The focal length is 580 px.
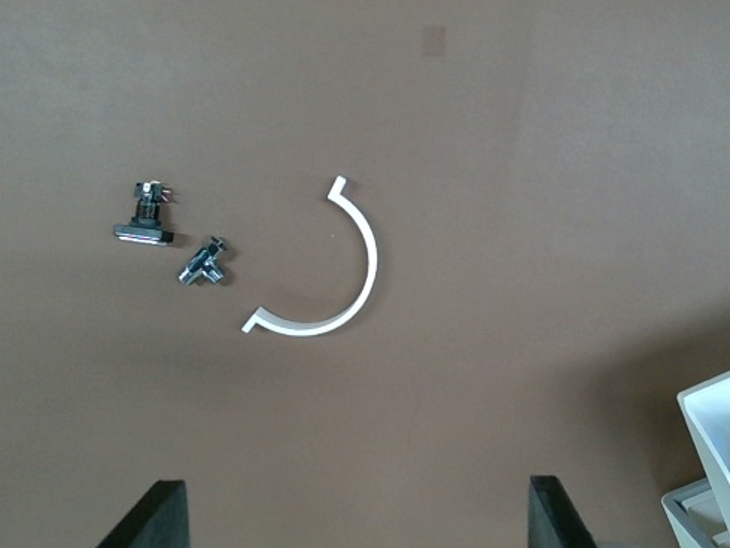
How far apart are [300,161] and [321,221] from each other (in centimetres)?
6.6

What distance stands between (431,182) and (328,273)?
0.147 meters

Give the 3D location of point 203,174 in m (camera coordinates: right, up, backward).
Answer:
(-0.170, 0.105, -0.620)

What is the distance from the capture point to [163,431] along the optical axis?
673 millimetres

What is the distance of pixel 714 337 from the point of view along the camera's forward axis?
608 millimetres

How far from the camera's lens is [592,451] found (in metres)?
0.640

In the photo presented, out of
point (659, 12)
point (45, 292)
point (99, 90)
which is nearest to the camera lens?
point (659, 12)

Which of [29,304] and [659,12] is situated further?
[29,304]

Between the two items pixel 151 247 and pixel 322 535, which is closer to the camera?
pixel 151 247

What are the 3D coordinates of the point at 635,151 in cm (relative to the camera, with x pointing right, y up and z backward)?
(28.1, 12.8, -58.2)

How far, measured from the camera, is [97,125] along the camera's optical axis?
61.9cm

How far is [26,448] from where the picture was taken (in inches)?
27.13

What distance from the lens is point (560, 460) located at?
2.114ft

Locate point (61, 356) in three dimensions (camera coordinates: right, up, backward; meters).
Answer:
(-0.340, -0.093, -0.666)

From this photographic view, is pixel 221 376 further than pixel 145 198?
Yes

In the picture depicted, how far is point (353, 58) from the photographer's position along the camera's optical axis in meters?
0.588

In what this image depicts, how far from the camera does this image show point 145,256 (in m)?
0.639

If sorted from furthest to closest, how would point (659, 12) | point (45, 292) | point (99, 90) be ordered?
1. point (45, 292)
2. point (99, 90)
3. point (659, 12)

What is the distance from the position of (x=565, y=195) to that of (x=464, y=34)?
0.195m

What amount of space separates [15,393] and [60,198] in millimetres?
233

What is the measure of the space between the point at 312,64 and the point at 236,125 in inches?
3.98

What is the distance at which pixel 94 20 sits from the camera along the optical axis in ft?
1.971

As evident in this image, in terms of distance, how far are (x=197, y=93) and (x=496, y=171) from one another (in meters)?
0.321
